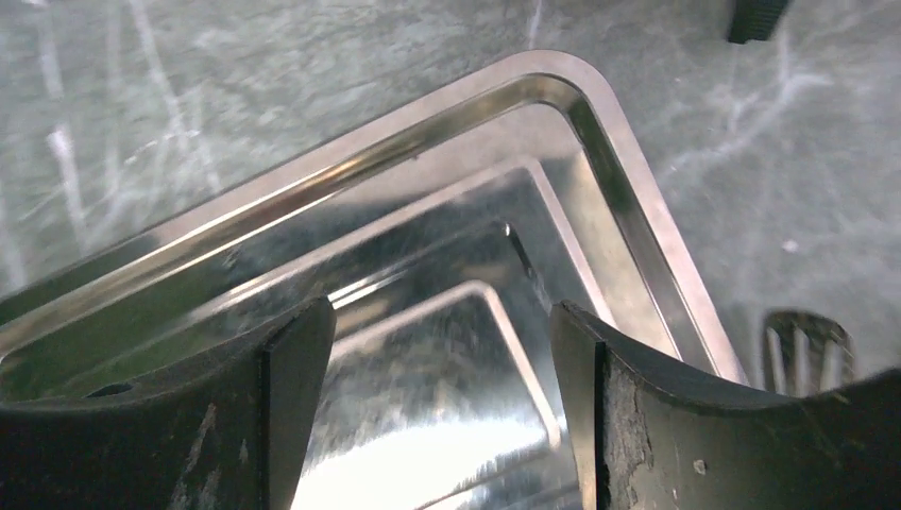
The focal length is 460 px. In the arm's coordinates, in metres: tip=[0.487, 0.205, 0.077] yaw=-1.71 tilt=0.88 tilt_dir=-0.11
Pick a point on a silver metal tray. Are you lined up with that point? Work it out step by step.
Silver metal tray: at (474, 211)
Going straight down, the gripper lands at: (453, 294)
Offset right in the image ~ 0.010 m
Offset up in the image ~ 0.039 m
Image right, in the arm's axes = (cos(yaw), sin(yaw)) = (cos(-1.71), sin(-1.71)) = (-0.139, -0.990)
Image up, in the arm's axes = (-sin(yaw), cos(yaw)) = (0.990, -0.139)
Move = offset right * image right + offset up * image up = 0.010 * (-0.139, -0.990) + 0.039 * (0.990, -0.139) = (0.037, -0.015) m
Goal = tip + move = (0.487, 0.205) + (0.037, -0.015) = (0.524, 0.190) m
Distance to move = sqrt(0.037**2 + (-0.015)**2) = 0.040 m
Lined up (within 0.02 m)? 0.040 >= 0.02, so no
